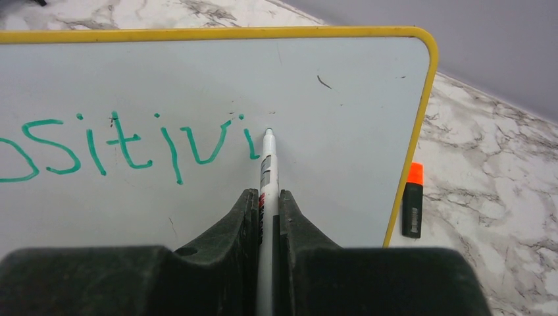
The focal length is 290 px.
The depth at the spot at pixel <370, 91> is 19.1 cm.
In this image, the depth of the spot at pixel <534, 260> is roughly 39.1 cm.
Taking depth into account, the spot at pixel <156, 132> and the spot at pixel <125, 18> are 39.2 cm apart.
The camera sees the spot at pixel <95, 108> at a depth of 16.5 cm.
